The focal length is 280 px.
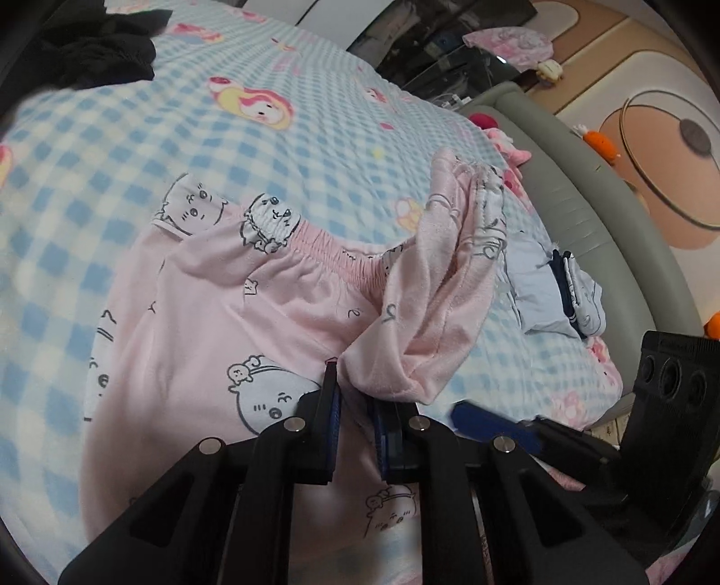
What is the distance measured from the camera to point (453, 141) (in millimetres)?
713

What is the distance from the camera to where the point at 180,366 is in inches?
3.52

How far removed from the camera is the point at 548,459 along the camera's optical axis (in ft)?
0.360

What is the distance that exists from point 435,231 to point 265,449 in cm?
8.2

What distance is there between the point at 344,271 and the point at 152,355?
0.109 metres

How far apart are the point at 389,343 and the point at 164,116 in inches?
9.27

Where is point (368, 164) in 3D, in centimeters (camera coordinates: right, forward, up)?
(1.9, 32.7, 17.3)

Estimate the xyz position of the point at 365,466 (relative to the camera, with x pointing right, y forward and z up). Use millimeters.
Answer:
(6, 111, -77)

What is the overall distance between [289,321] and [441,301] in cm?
7.8

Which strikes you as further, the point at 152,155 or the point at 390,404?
the point at 152,155

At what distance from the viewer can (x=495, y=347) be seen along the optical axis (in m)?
0.251

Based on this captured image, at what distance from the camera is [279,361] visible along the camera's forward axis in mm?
117

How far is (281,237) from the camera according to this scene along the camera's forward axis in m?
0.137

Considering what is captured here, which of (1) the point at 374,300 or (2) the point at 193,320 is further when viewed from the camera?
(1) the point at 374,300

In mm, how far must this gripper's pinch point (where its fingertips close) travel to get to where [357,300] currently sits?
42

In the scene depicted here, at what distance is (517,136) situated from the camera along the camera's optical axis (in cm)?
92.8

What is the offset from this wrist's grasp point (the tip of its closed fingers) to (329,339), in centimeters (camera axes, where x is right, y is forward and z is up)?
(-1.2, 1.1, 1.4)

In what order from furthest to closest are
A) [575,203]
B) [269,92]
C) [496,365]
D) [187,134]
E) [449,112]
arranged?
[449,112]
[575,203]
[269,92]
[496,365]
[187,134]

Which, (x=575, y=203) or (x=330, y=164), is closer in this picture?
(x=330, y=164)

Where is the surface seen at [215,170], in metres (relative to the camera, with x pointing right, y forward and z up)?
(-0.092, 0.154, 0.085)

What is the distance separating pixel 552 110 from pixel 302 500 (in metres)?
1.763

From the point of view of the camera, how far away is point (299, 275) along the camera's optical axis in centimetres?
14.1

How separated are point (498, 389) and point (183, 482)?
0.815ft

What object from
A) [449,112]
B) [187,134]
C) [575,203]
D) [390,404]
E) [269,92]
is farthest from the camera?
[449,112]

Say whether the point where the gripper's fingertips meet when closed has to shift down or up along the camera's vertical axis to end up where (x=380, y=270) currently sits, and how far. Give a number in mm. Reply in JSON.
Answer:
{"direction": "up", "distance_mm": 51}

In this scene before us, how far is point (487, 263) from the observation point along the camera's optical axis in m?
0.083

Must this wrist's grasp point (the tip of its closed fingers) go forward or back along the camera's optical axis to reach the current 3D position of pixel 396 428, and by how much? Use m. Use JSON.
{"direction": "back", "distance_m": 0.054}
